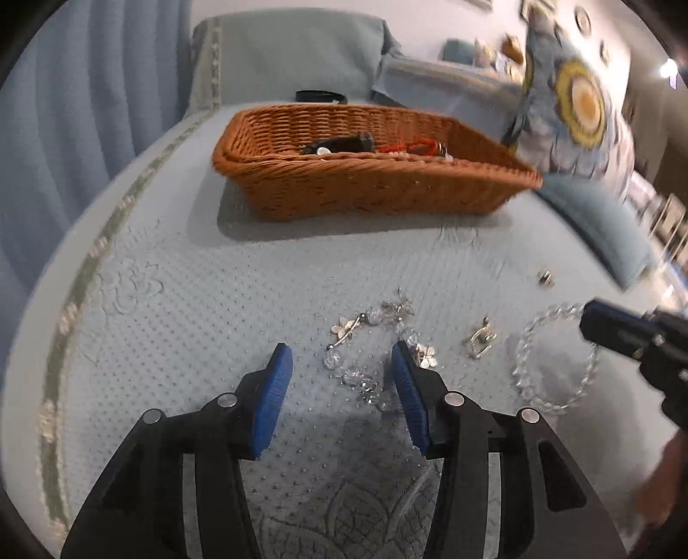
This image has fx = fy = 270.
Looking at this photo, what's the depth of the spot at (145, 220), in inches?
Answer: About 7.7 inches
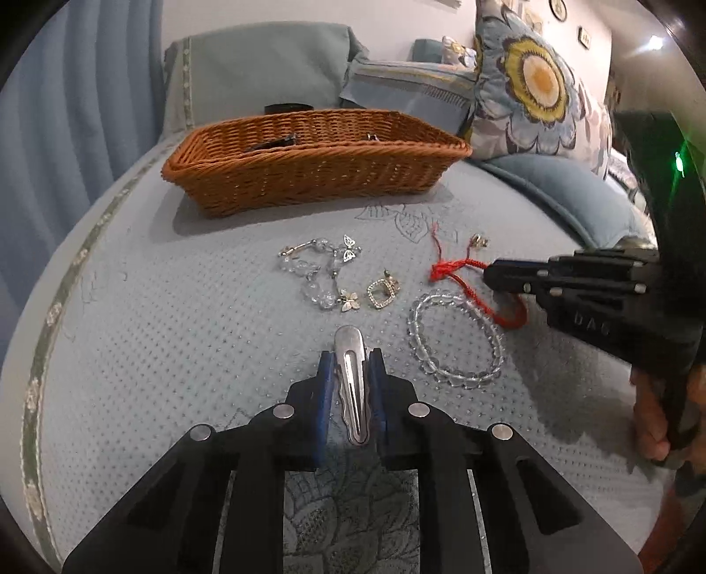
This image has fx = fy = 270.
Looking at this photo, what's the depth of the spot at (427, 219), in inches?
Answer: About 9.0 inches
